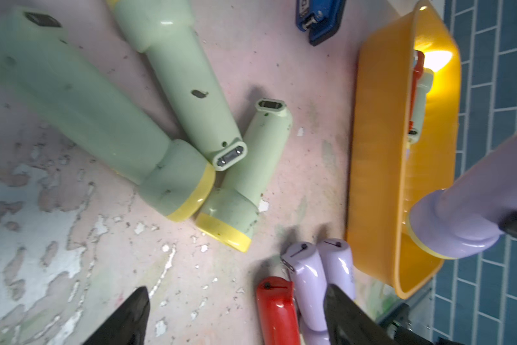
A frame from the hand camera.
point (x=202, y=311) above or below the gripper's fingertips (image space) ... below
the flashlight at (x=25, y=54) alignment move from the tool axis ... left: 8.9 cm and up: 8.6 cm
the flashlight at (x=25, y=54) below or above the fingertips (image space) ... above
